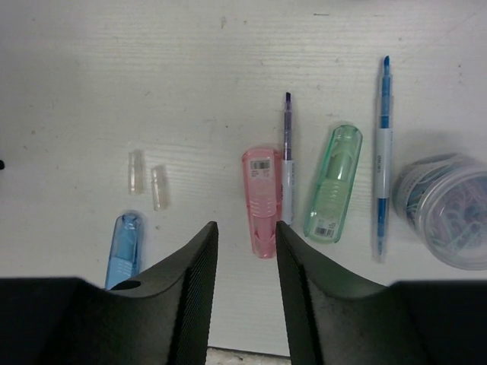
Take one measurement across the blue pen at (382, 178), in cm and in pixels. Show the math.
Real size ~ 14.7 cm
Endpoints: (379, 261), (387, 56)
Size in the image = sqrt((387 - 379)**2 + (261 - 56)**2) = 205 px
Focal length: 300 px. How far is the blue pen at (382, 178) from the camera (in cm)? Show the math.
Distance = focal length * real size / size in the image = 300 * 14.7 / 205 = 21.5 cm
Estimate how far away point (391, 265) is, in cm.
22.9
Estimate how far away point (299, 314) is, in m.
0.09
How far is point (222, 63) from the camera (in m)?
0.20
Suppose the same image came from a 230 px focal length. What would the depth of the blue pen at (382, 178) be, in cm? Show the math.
Distance = focal length * real size / size in the image = 230 * 14.7 / 205 = 16.5 cm
